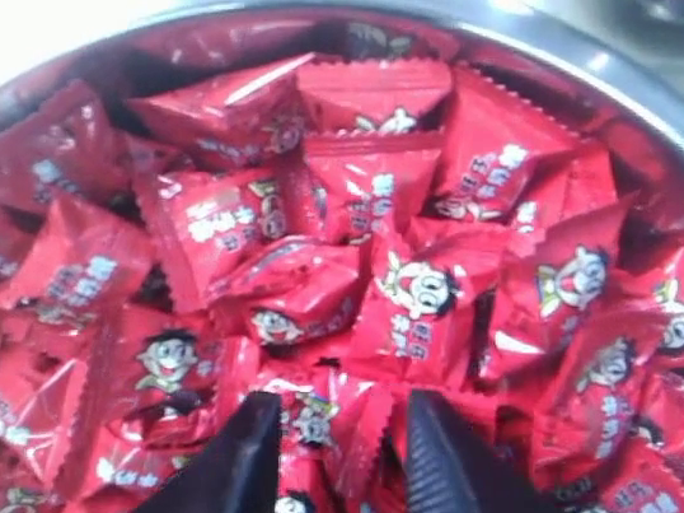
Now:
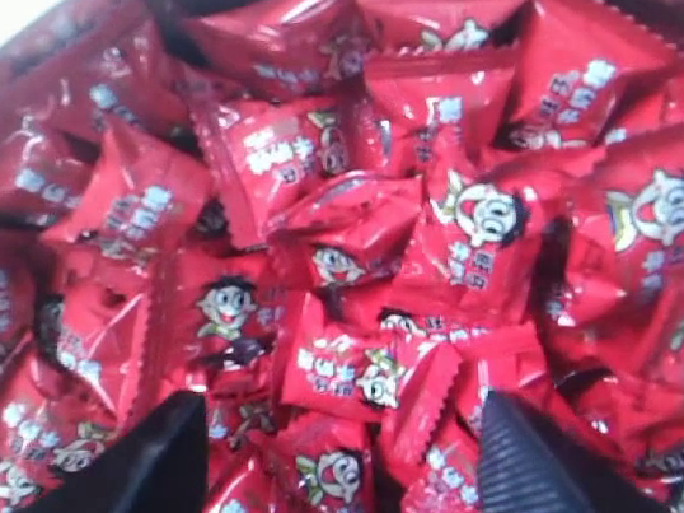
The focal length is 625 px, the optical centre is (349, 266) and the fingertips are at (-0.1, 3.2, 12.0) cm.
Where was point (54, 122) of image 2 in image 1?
out of view
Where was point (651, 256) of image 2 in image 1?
[568, 320]
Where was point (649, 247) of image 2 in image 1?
[567, 312]
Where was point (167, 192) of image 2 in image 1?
[111, 262]
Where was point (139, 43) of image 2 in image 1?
[85, 122]
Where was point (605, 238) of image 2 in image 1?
[533, 305]
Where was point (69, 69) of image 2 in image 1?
[13, 146]
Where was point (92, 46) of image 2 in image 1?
[37, 126]
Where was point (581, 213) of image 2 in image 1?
[515, 285]
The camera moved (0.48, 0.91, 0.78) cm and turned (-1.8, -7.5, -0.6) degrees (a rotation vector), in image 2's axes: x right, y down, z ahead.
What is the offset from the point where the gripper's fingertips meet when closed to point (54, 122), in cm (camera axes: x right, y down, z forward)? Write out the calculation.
Match in image 1: out of view, so can't triangulate
Depth by eye: about 11.9 cm
Right of the camera = (x - centre x) * depth / focal length = (54 - 349) * 11.9 / 625 = -5.6 cm
Down from the camera = (y - centre y) * depth / focal length = (122 - 266) * 11.9 / 625 = -2.7 cm
From the fingertips = (right, down, depth) - fingertips = (-5.6, -2.7, 11.9) - (-0.1, 3.2, 12.0) = (-5.5, -5.9, -0.1) cm
Between the fingers? no
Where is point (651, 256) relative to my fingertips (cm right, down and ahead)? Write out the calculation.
Match in image 1: (568, 320)
Lens distortion: small
Corrected for the turn = (568, 320) rotated by (1.8, 7.5, 0.6) degrees = (664, 306)
Disparity in y = 306 - 256 = 50 px
Pixels from centre = 306 - 266 = 40 px
Depth = (focal length * move down - pixels from centre * move ahead) / disparity = (625 * 0.91 - 40 * 0.78) / 50 = (568.75 - 31.2) / 50 = 537.55 / 50 = 10.8 cm
Right of the camera = (x - centre x) * depth / focal length = (651 - 349) * 10.8 / 625 = 5.2 cm
Down from the camera = (y - centre y) * depth / focal length = (256 - 266) * 10.8 / 625 = -0.2 cm
From the fingertips = (right, down, depth) - fingertips = (5.2, -0.2, 10.8) - (-0.1, 3.2, 12.0) = (5.3, -3.4, -1.2) cm
Between the fingers? no
